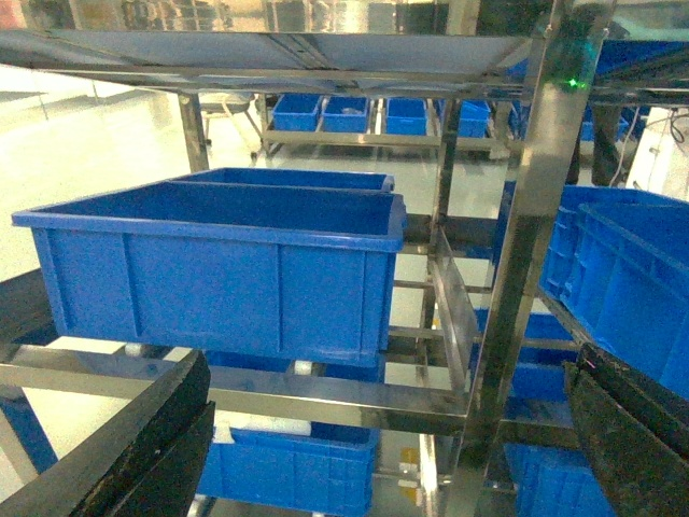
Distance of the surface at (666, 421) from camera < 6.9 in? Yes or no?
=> yes
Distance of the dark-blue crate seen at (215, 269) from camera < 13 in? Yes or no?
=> no
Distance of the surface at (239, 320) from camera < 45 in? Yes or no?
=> yes
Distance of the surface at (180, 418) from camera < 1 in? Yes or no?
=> no
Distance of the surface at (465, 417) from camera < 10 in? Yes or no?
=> no
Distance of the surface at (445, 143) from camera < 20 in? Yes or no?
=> no
